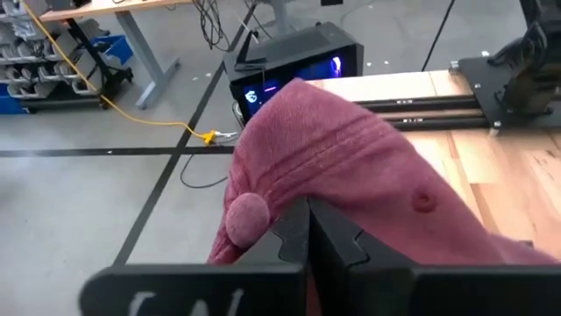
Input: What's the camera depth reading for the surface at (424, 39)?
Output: Somewhere near 7.7 feet.
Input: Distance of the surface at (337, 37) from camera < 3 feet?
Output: No
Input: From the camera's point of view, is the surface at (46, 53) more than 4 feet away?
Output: Yes
